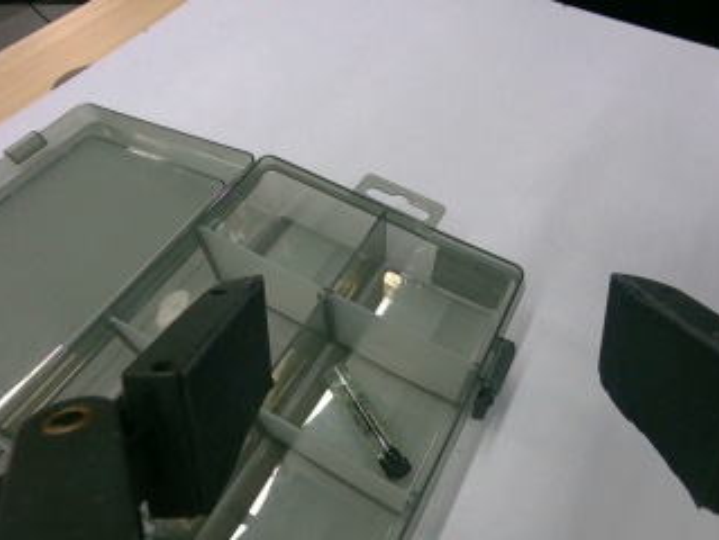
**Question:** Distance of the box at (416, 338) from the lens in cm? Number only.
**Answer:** 17.6

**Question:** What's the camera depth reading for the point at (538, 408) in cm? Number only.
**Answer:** 20.0

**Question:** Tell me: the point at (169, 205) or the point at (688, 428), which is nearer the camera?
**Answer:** point at (688, 428)

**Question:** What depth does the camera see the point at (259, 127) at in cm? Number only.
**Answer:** 29.7

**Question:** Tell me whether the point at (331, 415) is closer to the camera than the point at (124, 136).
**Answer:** yes

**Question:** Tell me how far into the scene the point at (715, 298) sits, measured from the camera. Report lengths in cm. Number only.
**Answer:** 22.6

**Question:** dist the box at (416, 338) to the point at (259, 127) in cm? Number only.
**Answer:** 18.2

